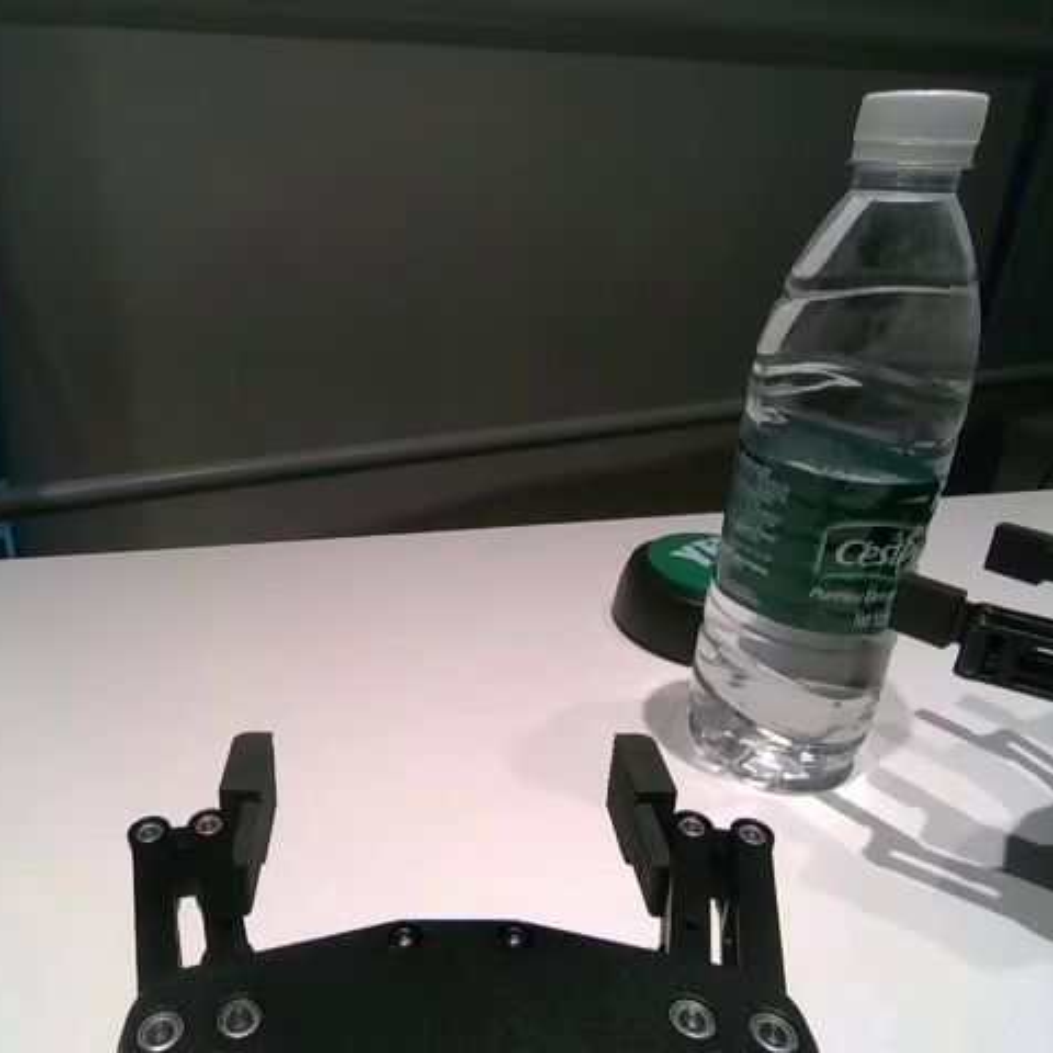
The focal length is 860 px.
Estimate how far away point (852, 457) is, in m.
0.266
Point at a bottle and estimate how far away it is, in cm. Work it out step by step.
Position in the image: (834, 461)
Endpoints: (759, 788), (934, 90)
Apparent span = √((934 − 759)² + (788 − 90)²) = 720 px
Real span ≈ 23.4 cm
Distance = focal length × real span / apparent span = 860 × 23.4 / 720 = 27.9 cm
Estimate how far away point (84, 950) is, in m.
0.249
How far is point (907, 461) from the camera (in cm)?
26.4
